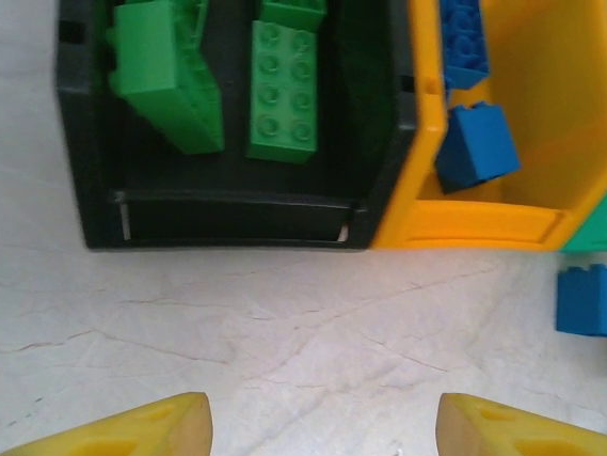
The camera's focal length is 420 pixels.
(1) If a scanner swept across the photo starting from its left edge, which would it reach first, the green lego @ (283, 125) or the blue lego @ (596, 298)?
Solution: the green lego
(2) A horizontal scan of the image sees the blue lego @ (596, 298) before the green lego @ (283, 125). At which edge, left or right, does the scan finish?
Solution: left
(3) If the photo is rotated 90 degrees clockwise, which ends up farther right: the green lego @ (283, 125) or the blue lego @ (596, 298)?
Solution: the green lego
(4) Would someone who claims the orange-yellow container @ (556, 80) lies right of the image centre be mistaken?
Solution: no
